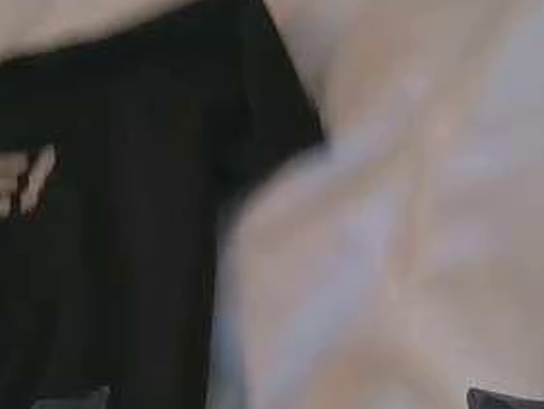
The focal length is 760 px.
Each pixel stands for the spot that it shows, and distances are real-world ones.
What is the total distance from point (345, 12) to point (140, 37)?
15.3 centimetres

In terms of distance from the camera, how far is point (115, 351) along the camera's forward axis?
0.371 m

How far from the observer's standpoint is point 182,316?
0.370m

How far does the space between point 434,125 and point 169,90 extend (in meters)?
0.201

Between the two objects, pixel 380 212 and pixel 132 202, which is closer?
pixel 380 212

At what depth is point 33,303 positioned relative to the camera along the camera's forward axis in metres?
0.416

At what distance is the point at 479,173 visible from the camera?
375 mm

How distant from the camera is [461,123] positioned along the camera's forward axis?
40.5 centimetres

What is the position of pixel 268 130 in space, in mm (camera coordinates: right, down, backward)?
(-2, -42, -442)

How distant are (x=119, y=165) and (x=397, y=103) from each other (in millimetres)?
179

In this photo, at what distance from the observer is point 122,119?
20.49 inches

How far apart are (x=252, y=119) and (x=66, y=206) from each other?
128 millimetres

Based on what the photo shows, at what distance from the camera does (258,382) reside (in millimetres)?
332

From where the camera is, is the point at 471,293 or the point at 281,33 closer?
the point at 471,293

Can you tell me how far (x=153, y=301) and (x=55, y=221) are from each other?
112 millimetres

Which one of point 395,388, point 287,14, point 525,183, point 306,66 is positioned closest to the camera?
point 395,388

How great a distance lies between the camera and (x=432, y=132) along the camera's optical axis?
408mm

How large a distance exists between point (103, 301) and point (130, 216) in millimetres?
62

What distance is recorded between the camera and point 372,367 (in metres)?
0.319

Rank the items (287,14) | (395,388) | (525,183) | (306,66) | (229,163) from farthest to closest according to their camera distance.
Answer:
(287,14), (306,66), (229,163), (525,183), (395,388)

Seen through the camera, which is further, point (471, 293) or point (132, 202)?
point (132, 202)

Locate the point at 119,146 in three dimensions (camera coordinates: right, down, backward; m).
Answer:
(-0.101, -0.038, -0.498)

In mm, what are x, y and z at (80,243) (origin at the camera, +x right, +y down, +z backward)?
(-112, 23, -438)
